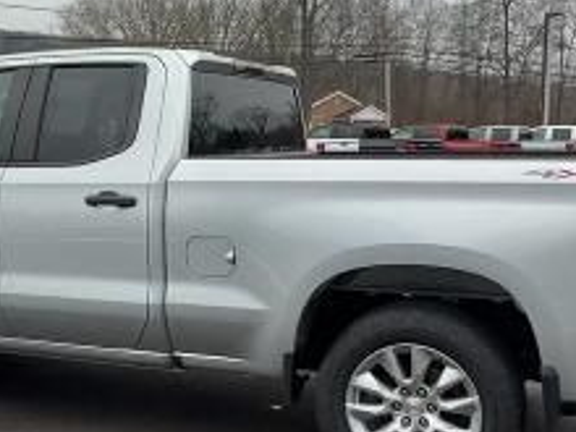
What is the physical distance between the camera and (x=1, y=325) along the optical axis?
492 cm

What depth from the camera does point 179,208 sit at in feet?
14.4

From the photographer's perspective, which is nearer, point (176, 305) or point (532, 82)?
point (176, 305)

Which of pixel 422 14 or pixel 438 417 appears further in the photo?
pixel 422 14

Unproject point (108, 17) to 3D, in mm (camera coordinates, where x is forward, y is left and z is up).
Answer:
(57709, 10580, 11676)

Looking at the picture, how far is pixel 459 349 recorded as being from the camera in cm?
395

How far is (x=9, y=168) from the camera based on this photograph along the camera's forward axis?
15.9 feet

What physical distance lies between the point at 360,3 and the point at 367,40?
272 centimetres

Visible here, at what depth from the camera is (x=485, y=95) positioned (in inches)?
3158

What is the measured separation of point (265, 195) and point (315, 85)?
62917mm

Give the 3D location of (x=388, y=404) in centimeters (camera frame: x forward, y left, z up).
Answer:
(412, -42, -79)

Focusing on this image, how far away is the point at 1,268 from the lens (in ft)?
15.9

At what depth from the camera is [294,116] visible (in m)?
5.69

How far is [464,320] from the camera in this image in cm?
404

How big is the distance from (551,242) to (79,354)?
2331 millimetres

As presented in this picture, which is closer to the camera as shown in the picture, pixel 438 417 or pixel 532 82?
pixel 438 417

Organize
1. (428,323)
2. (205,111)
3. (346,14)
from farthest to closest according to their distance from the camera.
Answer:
(346,14), (205,111), (428,323)

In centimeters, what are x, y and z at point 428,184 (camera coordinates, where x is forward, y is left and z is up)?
(397, -56, 12)

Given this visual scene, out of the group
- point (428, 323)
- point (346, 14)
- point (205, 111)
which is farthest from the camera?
point (346, 14)

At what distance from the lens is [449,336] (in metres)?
3.97

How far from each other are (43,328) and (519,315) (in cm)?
229

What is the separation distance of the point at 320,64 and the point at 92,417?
196 feet

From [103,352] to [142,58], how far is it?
143 cm
